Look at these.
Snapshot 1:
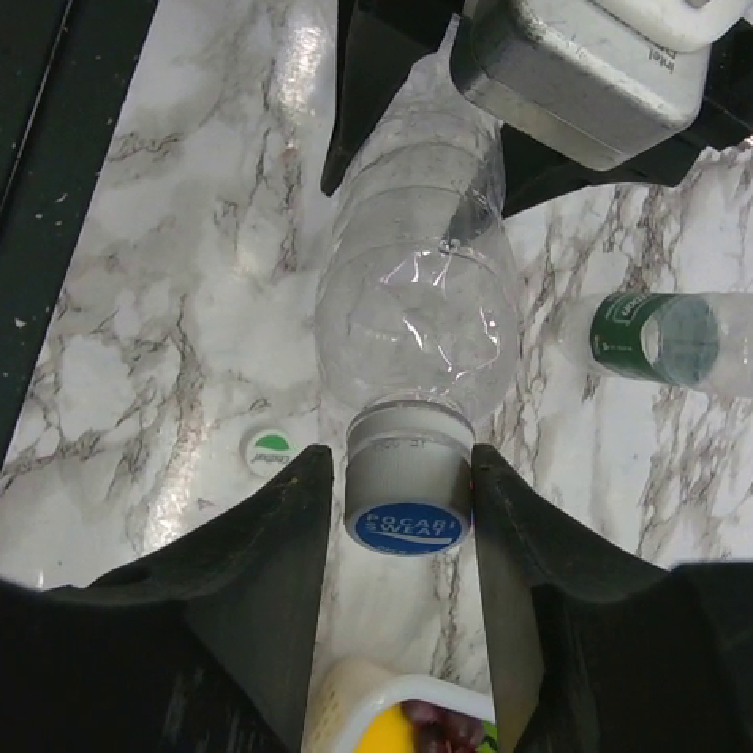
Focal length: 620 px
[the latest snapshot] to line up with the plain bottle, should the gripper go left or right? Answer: right
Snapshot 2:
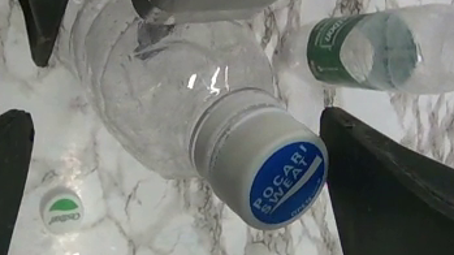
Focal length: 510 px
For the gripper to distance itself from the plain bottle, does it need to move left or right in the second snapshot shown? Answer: left
